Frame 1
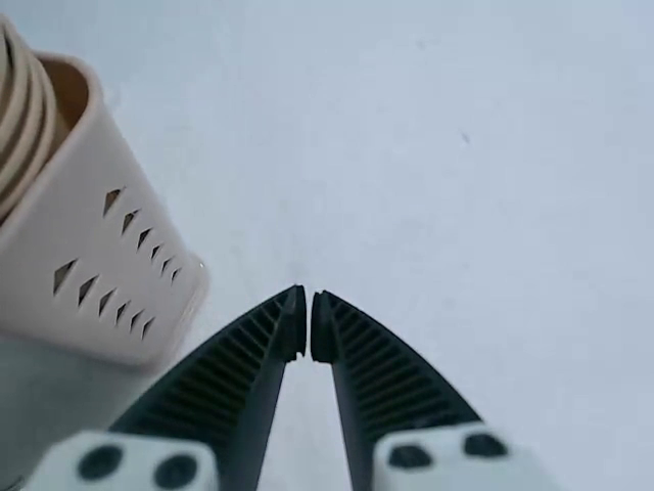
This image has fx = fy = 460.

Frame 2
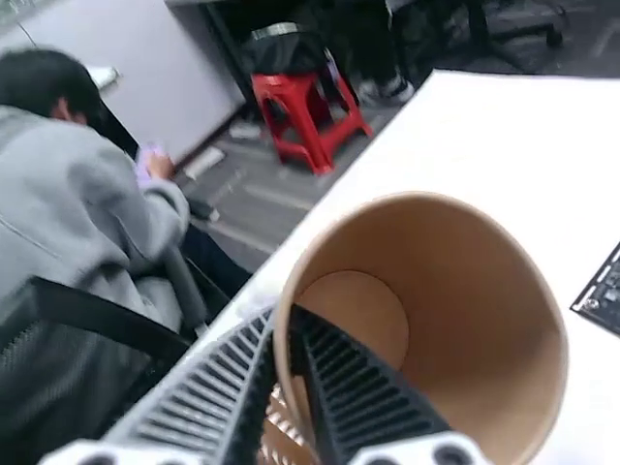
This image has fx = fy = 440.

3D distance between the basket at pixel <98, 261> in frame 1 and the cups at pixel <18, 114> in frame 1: 61 millimeters.
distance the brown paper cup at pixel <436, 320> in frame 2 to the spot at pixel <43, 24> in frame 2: 2069 millimeters.
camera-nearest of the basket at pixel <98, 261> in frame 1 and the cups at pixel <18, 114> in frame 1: The cups.
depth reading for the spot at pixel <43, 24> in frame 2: 1706 millimeters.
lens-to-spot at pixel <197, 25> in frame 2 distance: 2131 millimeters.
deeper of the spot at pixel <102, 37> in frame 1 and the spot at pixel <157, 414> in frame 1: The spot at pixel <102, 37> in frame 1.
